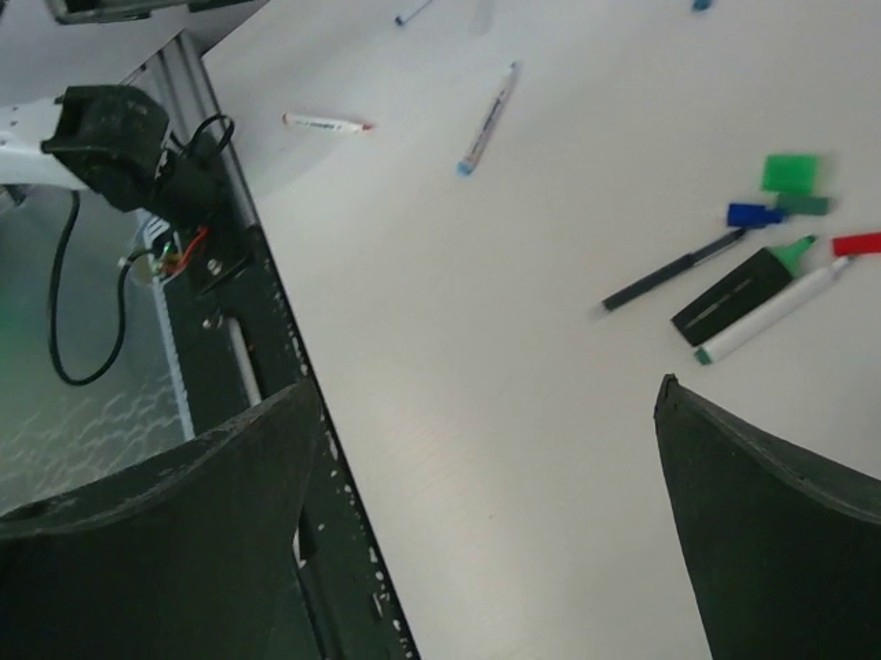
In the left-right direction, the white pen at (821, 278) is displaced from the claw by 19.8cm to the right.
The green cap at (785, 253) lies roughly 28.7cm from the fingertips.
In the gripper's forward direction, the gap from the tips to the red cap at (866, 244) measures 17.8cm.
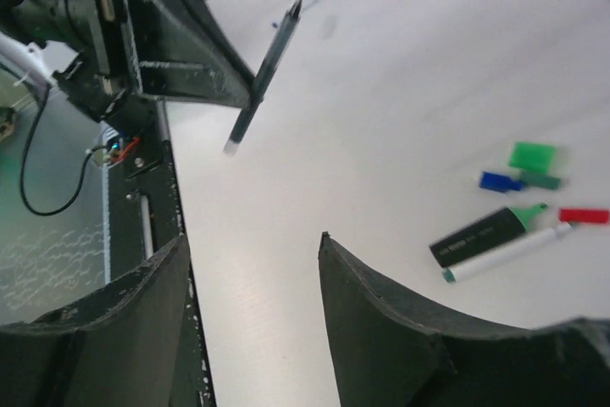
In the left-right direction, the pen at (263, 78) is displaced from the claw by 0.5cm to the right.
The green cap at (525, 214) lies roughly 28.0cm from the fingertips.
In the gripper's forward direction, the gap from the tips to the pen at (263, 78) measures 11.9cm.
